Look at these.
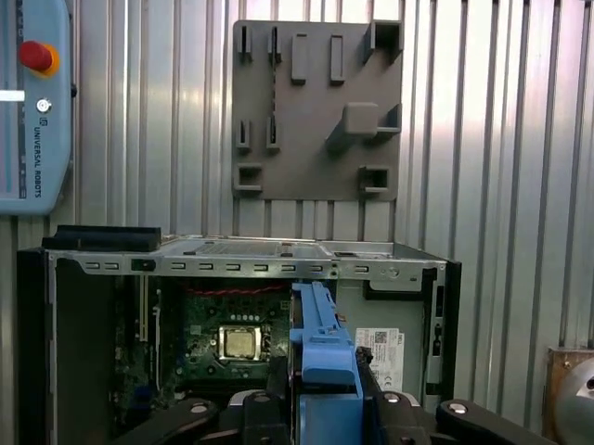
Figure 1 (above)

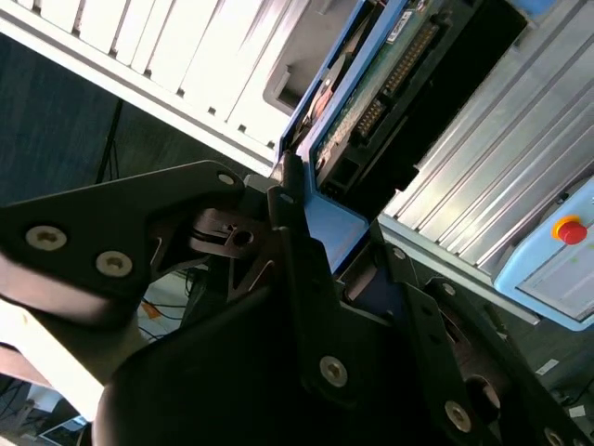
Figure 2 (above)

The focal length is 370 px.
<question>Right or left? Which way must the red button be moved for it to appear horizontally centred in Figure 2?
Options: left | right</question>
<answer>left</answer>
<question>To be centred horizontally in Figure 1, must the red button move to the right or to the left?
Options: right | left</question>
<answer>right</answer>
